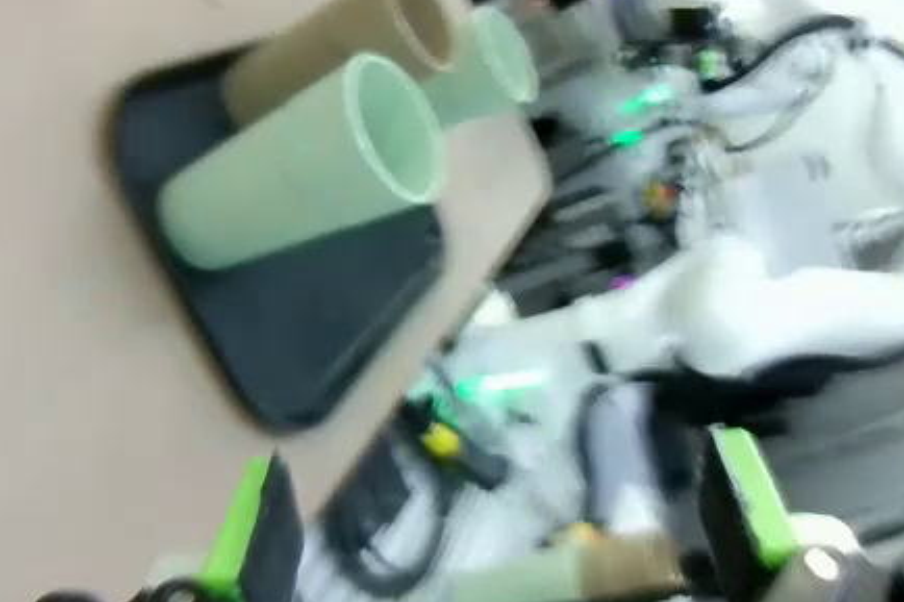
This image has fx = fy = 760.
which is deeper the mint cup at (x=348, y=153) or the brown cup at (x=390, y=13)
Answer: brown cup
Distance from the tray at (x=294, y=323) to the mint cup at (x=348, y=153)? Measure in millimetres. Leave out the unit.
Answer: 196
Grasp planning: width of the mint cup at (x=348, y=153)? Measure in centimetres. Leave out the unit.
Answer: 7.4
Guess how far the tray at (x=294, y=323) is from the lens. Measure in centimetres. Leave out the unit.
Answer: 52.6
